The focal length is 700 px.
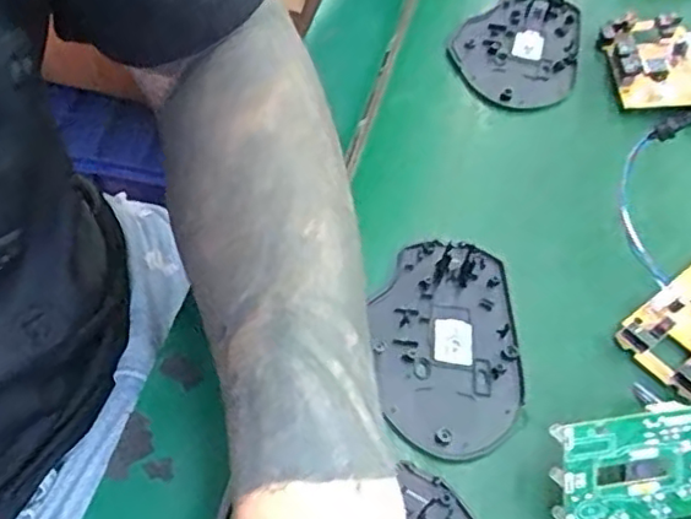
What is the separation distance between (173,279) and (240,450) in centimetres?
29.1

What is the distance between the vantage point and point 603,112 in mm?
448

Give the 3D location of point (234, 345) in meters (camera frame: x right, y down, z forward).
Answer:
(-0.040, 0.030, 0.242)

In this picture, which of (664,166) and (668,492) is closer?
(668,492)

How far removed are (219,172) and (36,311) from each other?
136 millimetres

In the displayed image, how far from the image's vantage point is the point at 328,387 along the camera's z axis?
23.3 centimetres

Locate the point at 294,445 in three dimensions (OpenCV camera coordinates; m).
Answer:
(-0.017, 0.059, 0.220)

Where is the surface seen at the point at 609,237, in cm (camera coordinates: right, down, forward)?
(12.6, -1.0, 38.6)

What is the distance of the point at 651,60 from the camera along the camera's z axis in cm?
46.0

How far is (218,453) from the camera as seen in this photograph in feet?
0.931

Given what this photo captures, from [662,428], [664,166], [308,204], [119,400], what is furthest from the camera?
[664,166]

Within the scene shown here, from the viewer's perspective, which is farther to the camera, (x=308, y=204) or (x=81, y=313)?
(x=81, y=313)

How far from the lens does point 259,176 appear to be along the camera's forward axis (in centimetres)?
26.3

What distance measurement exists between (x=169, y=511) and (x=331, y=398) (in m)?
0.093

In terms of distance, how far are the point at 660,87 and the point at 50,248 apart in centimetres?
35.8

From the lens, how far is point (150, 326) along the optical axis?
0.429 m

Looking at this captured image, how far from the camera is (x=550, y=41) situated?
1.572 feet

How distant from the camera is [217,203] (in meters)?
0.261

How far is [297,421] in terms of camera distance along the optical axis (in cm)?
22.4

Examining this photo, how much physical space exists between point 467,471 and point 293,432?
0.361ft

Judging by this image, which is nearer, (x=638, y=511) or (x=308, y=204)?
(x=308, y=204)

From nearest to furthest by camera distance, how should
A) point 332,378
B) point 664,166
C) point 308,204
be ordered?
point 332,378 → point 308,204 → point 664,166

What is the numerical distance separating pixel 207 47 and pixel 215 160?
1.90 inches
